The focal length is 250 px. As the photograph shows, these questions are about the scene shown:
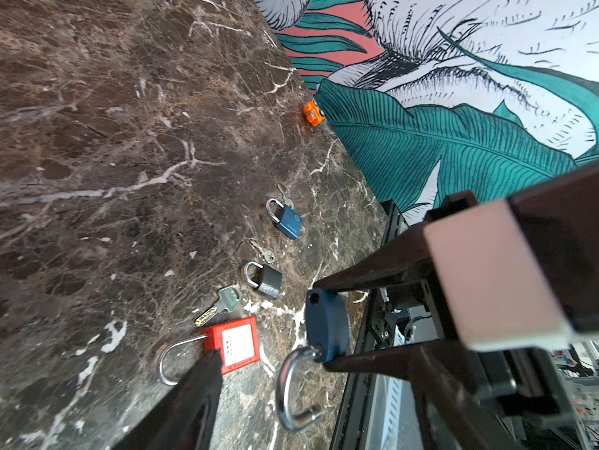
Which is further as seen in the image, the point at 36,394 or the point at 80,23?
the point at 80,23

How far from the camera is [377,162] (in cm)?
68.5

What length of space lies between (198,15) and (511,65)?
58.7cm

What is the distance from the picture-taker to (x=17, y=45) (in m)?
0.215

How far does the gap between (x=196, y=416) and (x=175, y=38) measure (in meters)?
0.410

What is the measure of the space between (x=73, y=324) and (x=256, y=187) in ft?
0.733

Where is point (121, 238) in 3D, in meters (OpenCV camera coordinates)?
(-0.149, 0.010, 0.221)

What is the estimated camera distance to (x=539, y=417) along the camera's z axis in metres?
0.100

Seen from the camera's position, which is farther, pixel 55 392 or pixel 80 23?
pixel 80 23

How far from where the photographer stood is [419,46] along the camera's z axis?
20.48 inches

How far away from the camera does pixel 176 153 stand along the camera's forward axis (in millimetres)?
283

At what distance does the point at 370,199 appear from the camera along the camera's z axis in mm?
614

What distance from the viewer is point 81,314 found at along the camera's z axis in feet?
0.619

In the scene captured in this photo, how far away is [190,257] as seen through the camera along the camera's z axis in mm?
257

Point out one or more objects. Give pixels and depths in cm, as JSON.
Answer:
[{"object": "large blue padlock", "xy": [327, 323], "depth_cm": 14.3}, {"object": "key", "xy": [219, 305], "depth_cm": 25.8}, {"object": "table", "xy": [78, 155], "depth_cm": 21.9}, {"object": "red padlock", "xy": [233, 345], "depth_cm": 23.6}]

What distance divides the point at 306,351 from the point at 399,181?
638mm

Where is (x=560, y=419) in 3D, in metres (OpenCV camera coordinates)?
(0.102, 0.071, 0.095)

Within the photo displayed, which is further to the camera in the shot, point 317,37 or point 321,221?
point 317,37
